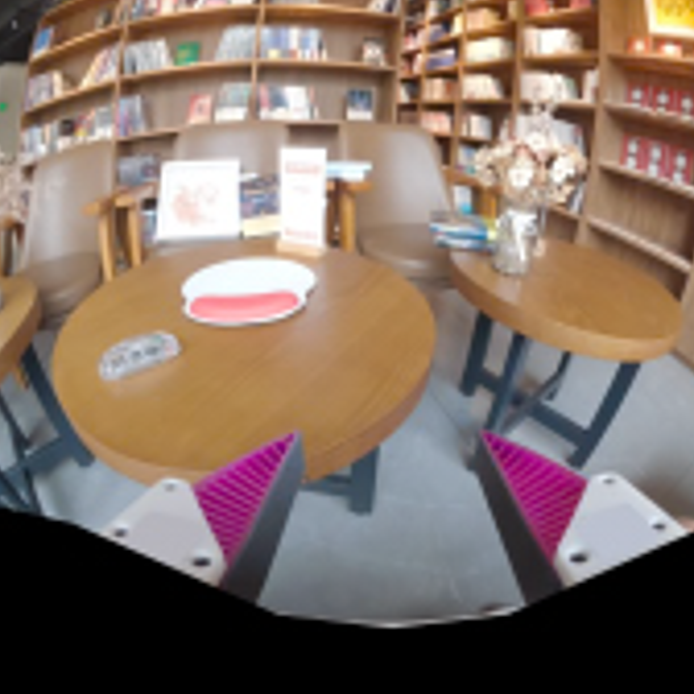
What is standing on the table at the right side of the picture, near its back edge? A vase of dried-looking flowers.
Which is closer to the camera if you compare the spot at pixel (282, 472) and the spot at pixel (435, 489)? spot at pixel (282, 472)
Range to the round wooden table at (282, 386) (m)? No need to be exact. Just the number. 0.39
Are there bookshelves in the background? Yes, there are.
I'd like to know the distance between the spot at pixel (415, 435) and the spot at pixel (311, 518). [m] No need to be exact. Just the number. 0.41
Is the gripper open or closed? The gripper is open.
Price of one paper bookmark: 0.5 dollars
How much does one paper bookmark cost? 0.5 dollars
